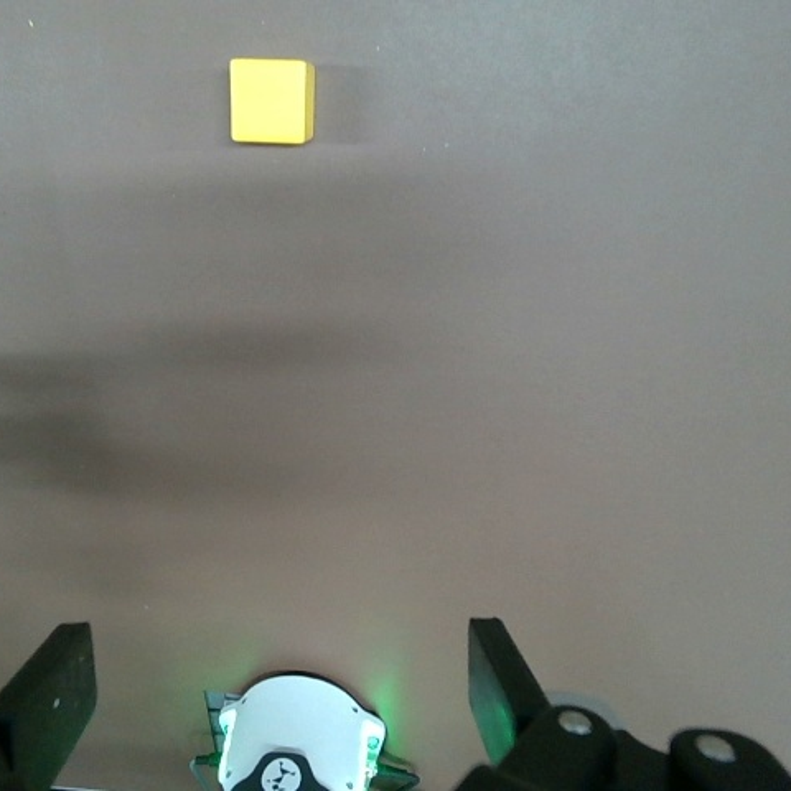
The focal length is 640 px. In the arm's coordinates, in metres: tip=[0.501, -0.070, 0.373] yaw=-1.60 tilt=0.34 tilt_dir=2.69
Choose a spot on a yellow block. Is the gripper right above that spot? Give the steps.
Yellow block: at (271, 101)
Where the gripper would land: (372, 279)
Error right in the picture ~ -0.067 m
Error up in the picture ~ 0.129 m
Picture right, in the arm's axes = (cos(yaw), sin(yaw)) = (cos(-1.60), sin(-1.60)) = (-0.029, -1.000)
Picture up, in the arm's axes = (-sin(yaw), cos(yaw)) = (1.000, -0.029)
Move = error right * picture right + error up * picture up = -0.067 * (-0.029, -1.000) + 0.129 * (1.000, -0.029) = (0.131, 0.063) m
New position = tip + move = (0.501, -0.070) + (0.131, 0.063) = (0.632, -0.007) m
Length of the move = sqrt(0.131**2 + 0.063**2) = 0.145 m
Lined up (within 0.02 m)? 0.145 >= 0.02, so no
